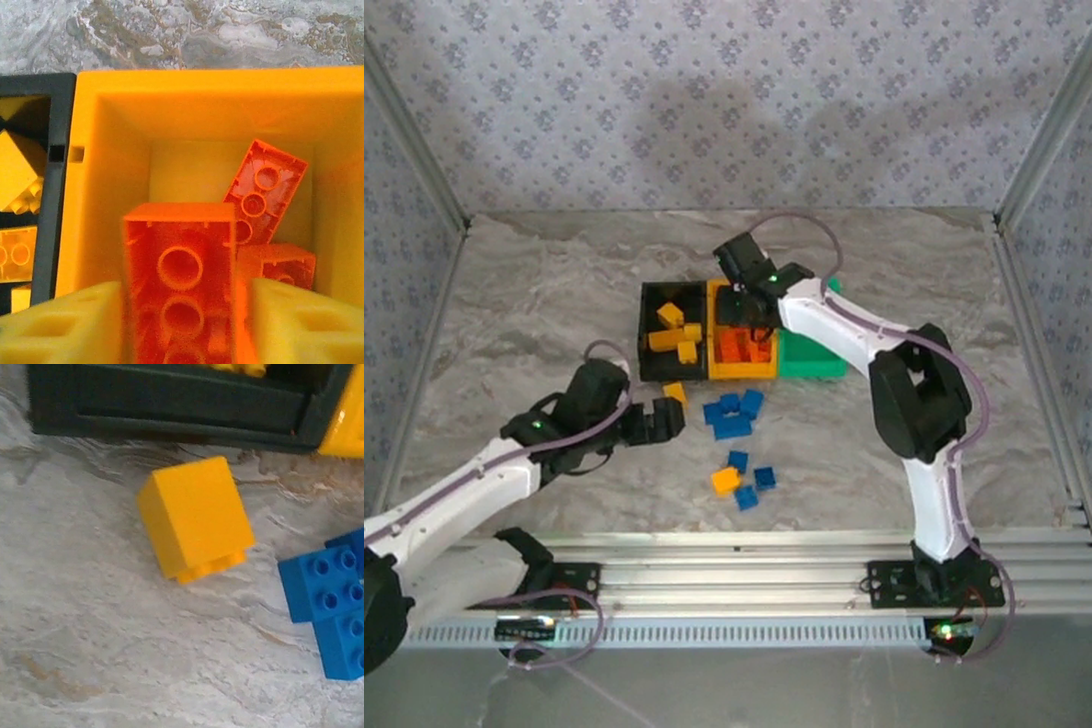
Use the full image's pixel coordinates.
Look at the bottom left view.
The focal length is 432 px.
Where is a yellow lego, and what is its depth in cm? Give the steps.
Location: (195, 517)
Edges: (177, 466), (213, 572)
Size in pixels = √((213 − 177)² + (572 − 466)²) = 112 px
Physical size ≈ 4.3 cm
Depth = focal length × physical size ÷ size in pixels = 432 × 4.3 ÷ 112 = 16.6 cm
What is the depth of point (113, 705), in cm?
17.6
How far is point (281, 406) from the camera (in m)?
0.17
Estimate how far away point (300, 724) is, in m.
0.21
